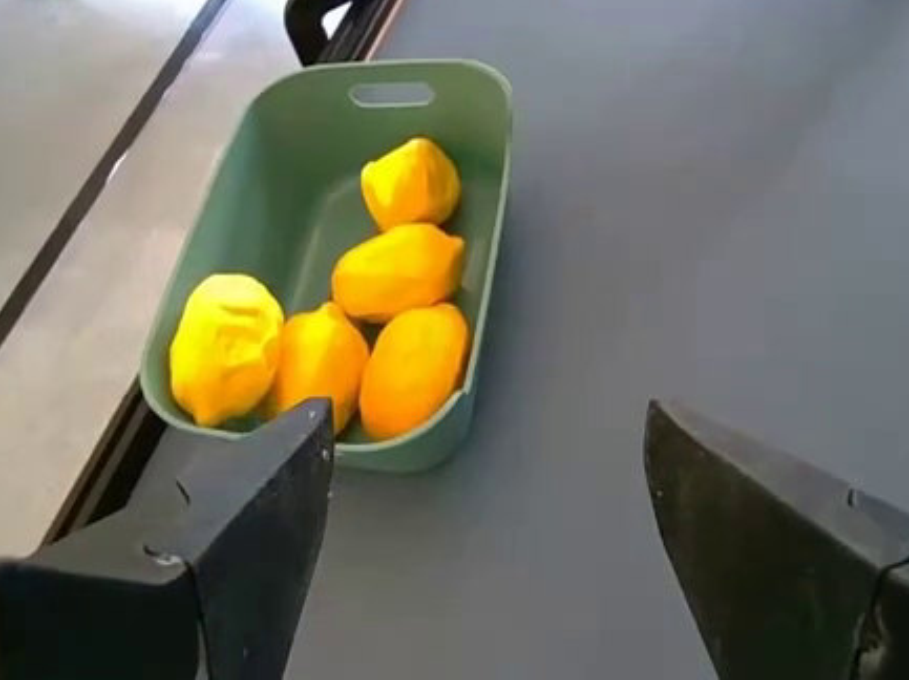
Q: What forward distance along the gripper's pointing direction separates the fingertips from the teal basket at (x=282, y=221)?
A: 0.289 m.
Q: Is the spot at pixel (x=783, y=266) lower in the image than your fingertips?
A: No.
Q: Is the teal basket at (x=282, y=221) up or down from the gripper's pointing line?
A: Down.
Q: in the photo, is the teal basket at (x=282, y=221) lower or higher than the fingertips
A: Higher.
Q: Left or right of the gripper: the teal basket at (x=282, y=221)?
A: Left.
